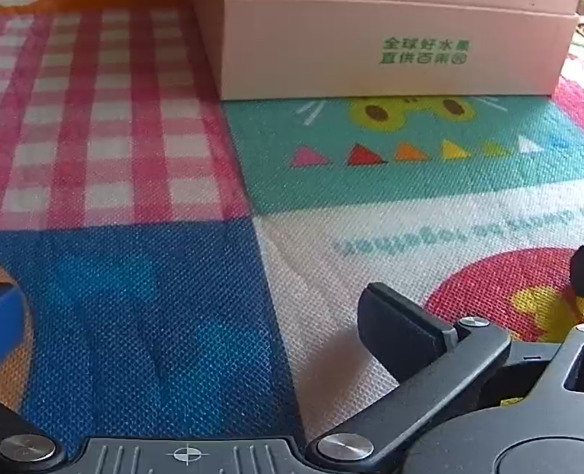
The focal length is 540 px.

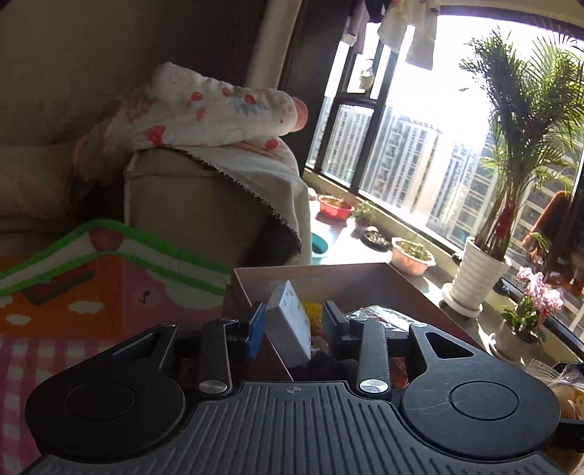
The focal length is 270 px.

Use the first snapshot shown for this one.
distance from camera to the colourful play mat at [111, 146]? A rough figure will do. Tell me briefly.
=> The colourful play mat at [111, 146] sits 21 cm from the camera.
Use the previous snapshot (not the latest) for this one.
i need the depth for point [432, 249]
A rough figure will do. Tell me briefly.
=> The z-distance from the camera to point [432, 249] is 19 cm.
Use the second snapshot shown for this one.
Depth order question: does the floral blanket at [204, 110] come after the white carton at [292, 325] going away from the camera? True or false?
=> True.
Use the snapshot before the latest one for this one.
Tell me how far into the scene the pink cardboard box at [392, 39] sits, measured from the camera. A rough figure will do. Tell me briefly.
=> The range from the camera to the pink cardboard box at [392, 39] is 23 cm.
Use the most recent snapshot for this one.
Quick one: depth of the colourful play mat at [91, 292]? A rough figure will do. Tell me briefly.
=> In camera coordinates, the colourful play mat at [91, 292] has a depth of 23 cm.
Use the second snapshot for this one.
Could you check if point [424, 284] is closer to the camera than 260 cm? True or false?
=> True.
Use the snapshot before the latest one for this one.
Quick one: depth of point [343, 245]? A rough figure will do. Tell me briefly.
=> Along the camera's viewing axis, point [343, 245] is 19 cm out.
